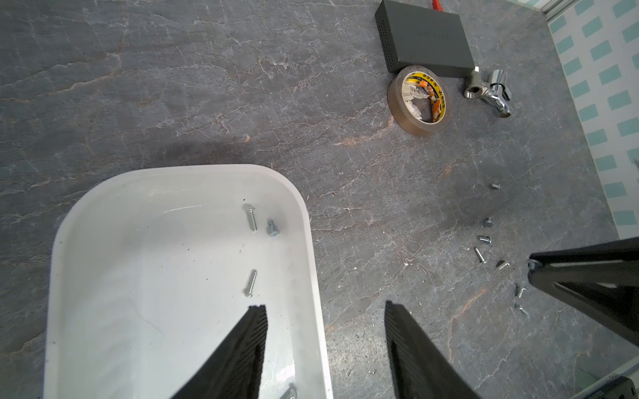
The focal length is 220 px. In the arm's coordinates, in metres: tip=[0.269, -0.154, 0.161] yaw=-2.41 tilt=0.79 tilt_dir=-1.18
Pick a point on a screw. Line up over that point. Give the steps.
Screw: pixel (254, 273)
Spot straight below the gripper: (277, 284)
Offset right in the image ≈ -0.024 m
Offset up in the image ≈ 0.011 m
Image right, in the arm's axes = (cos(yaw), sin(yaw)) = (cos(-2.41), sin(-2.41)) = (-0.744, -0.668)
Image up, in the arm's axes = (-sin(yaw), cos(yaw)) = (0.668, -0.744)
Move = offset right × image right + offset up × image up = -0.024 × (-0.744, -0.668) + 0.011 × (0.668, -0.744) = (0.025, 0.008) m
Target = tip + move = (0.269, -0.154) + (0.025, 0.008) = (0.294, -0.146) m
Distance to move = √(0.025² + 0.008²) = 0.026 m
Lined up already (within 0.02 m)? 0.026 ≥ 0.02, so no
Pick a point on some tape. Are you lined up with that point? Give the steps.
Tape: pixel (416, 83)
Spot straight below the gripper: (277, 284)
Offset right in the image ≈ 0.194 m
Offset up in the image ≈ 0.264 m
Image right, in the arm's axes = (cos(yaw), sin(yaw)) = (cos(-2.41), sin(-2.41)) = (-0.744, -0.668)
Image up, in the arm's axes = (-sin(yaw), cos(yaw)) = (0.668, -0.744)
Move = offset right × image right + offset up × image up = 0.194 × (-0.744, -0.668) + 0.264 × (0.668, -0.744) = (0.032, -0.326) m
Target = tip + move = (0.269, -0.154) + (0.032, -0.326) = (0.301, -0.480) m
Distance to move = √(0.032² + (-0.326)²) = 0.328 m
Lined up (within 0.02 m)? 0.328 ≥ 0.02, so no
